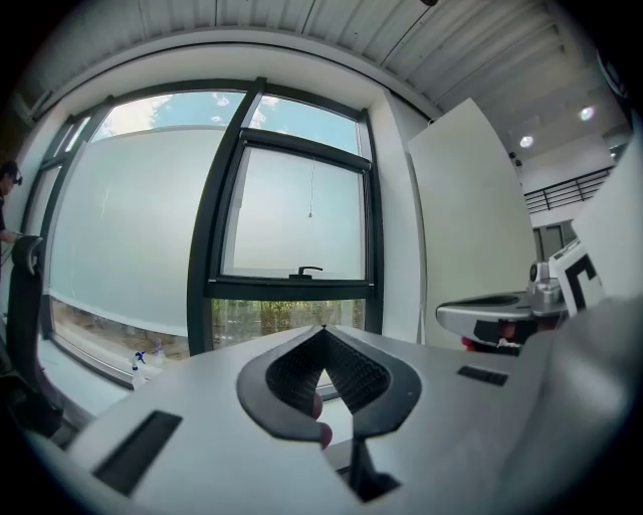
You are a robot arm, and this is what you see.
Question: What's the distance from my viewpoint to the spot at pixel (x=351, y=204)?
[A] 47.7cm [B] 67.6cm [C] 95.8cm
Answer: [C]

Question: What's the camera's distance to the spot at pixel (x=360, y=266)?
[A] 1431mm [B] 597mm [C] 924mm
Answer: [C]

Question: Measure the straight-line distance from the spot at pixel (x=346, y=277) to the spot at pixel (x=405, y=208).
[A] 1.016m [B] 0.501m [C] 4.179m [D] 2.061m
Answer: [B]

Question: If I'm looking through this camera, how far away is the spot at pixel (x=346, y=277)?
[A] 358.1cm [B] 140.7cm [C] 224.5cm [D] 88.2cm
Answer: [D]

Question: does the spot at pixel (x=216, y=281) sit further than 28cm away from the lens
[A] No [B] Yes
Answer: [B]

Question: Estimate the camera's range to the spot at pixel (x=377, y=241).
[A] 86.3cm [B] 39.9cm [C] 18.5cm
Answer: [A]

